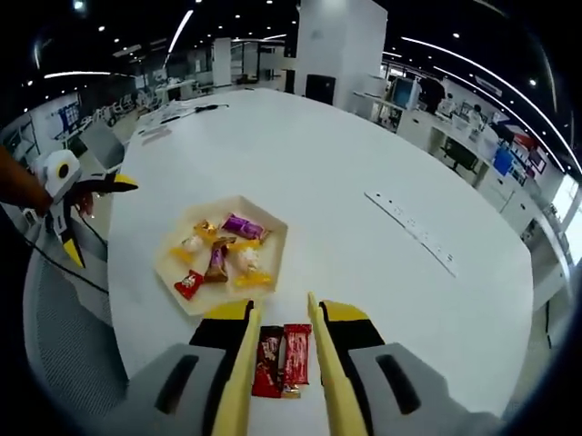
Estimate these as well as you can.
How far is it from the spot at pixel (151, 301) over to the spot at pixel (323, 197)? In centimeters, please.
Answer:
38.7
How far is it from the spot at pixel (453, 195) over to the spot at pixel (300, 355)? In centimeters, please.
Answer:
67.5
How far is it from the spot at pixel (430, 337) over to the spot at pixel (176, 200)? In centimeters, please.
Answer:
56.1
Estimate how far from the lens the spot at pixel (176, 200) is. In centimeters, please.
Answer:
38.0
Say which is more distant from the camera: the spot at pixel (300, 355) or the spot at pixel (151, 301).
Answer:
spot at pixel (151, 301)
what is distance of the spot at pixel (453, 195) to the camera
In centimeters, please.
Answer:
48.1
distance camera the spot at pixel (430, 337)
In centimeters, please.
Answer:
19.9
